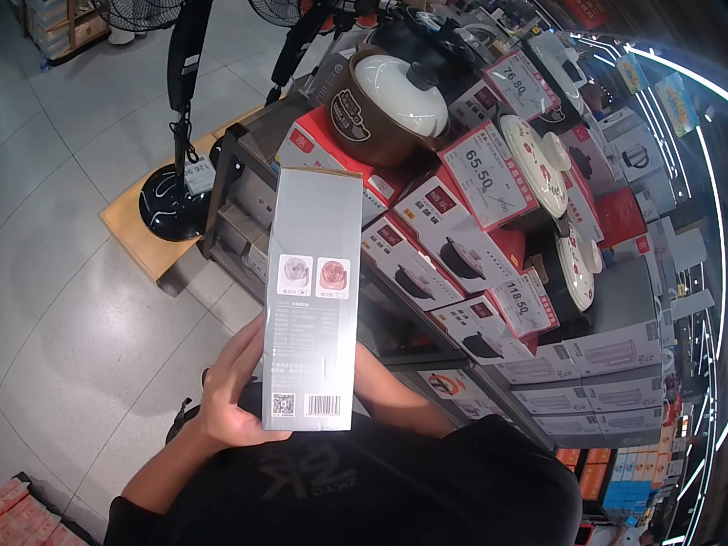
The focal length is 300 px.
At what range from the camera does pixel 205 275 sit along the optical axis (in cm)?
119.4

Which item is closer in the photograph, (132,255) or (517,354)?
(517,354)

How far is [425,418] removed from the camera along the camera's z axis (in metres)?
0.399

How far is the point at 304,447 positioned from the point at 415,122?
0.487 meters

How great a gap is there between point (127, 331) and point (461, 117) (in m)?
1.348

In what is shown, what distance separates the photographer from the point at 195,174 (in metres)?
1.052

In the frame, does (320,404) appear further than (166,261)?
No

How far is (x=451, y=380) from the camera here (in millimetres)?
1010

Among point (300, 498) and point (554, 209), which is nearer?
point (300, 498)

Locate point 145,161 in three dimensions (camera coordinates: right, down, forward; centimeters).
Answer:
(-106.3, -55.9, 111.6)

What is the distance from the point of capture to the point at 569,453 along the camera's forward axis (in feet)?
6.973

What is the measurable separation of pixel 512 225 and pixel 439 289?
7.70 inches

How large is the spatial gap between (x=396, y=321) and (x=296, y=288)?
2.841 ft

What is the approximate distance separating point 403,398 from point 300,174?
331 millimetres

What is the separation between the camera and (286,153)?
1.732 feet

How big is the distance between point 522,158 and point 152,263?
1.163 m

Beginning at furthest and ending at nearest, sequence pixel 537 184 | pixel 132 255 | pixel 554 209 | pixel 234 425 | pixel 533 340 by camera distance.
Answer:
pixel 132 255 > pixel 533 340 > pixel 554 209 > pixel 537 184 > pixel 234 425

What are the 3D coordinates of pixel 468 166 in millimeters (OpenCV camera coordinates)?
(162, -164, 425)

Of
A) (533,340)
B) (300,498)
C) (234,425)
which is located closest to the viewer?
(300,498)

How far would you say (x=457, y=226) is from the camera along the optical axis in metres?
0.473

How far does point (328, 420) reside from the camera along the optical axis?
0.721 feet

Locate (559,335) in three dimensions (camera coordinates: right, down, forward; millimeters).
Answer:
(455, 141, 577)

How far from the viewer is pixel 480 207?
435mm
